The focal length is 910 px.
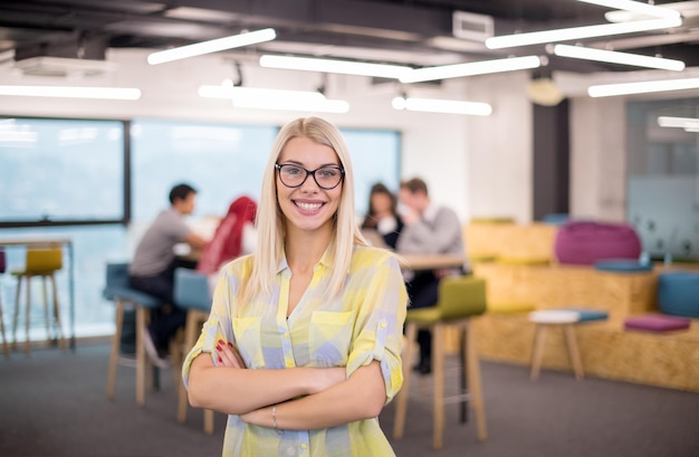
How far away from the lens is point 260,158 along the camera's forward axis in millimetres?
10953

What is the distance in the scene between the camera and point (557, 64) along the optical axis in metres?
10.0

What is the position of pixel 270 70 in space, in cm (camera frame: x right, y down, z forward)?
(-92, -184, 1061)

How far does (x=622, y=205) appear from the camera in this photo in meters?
11.5

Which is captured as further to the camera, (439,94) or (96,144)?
(439,94)

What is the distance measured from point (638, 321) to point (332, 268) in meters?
5.55

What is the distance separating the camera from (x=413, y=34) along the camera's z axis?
8844 mm

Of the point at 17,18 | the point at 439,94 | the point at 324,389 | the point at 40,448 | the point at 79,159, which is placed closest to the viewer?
the point at 324,389

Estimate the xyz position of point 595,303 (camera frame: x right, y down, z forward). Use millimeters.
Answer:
(2069, 629, 7648)

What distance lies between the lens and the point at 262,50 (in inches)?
383

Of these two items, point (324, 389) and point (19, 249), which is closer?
point (324, 389)

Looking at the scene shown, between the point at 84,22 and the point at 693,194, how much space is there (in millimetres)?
7071

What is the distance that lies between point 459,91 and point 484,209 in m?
1.62

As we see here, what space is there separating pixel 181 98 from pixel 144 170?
0.88 m

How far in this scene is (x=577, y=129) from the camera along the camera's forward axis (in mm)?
11812

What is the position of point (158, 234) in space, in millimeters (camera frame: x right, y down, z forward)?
(-1438, 42, 6836)

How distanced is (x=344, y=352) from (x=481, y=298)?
3653 mm

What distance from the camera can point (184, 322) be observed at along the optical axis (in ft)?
21.5

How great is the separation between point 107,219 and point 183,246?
1.94 m

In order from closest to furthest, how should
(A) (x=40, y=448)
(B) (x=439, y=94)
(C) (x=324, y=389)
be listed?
(C) (x=324, y=389) < (A) (x=40, y=448) < (B) (x=439, y=94)

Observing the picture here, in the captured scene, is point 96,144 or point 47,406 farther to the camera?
point 96,144

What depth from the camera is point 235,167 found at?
35.2 feet

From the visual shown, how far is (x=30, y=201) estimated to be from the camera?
9023 mm
